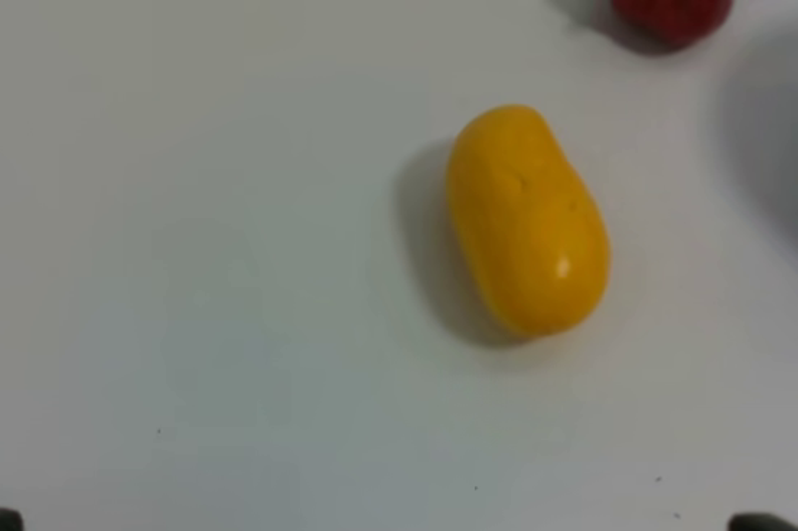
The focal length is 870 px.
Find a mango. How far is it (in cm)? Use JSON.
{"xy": [527, 220], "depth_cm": 35.9}
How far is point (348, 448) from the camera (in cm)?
36.7
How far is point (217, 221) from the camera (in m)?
0.422
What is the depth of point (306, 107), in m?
0.459
